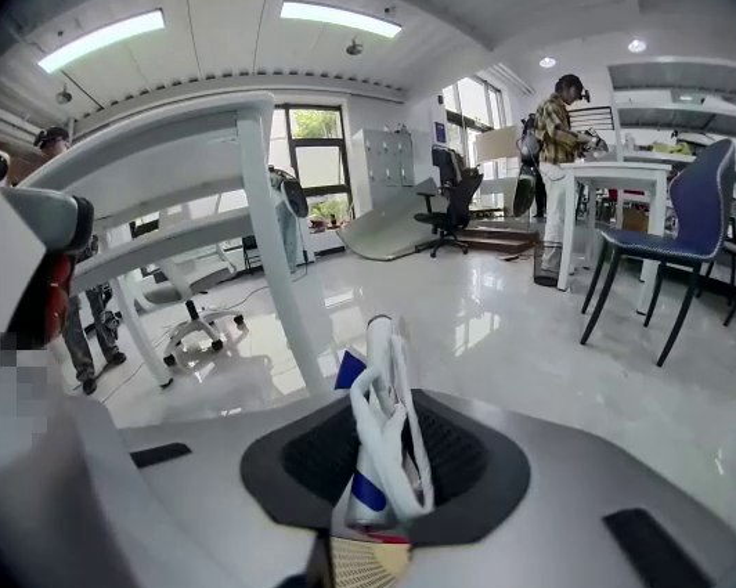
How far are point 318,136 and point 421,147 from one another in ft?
5.766

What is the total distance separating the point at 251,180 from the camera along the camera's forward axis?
0.341m

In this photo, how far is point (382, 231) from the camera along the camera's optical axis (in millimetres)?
2828

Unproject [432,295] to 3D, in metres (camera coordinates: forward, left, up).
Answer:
(1.283, -0.406, -0.009)

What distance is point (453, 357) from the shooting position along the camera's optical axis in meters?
0.712

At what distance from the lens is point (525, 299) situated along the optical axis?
3.282 ft

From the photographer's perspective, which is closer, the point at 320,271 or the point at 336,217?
the point at 320,271

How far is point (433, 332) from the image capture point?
0.886 metres

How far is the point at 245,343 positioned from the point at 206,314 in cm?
36.2

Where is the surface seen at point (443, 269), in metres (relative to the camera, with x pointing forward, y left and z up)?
(1.773, -0.668, 0.223)

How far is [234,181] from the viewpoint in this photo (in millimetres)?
601

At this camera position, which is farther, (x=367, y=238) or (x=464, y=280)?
(x=367, y=238)

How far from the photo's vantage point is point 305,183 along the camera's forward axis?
317.6 cm

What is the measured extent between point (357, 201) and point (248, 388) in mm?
3280

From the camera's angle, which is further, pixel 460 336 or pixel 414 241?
pixel 414 241

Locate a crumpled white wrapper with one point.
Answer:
(375, 426)

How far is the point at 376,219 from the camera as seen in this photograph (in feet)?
9.490

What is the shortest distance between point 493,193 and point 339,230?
3.491m
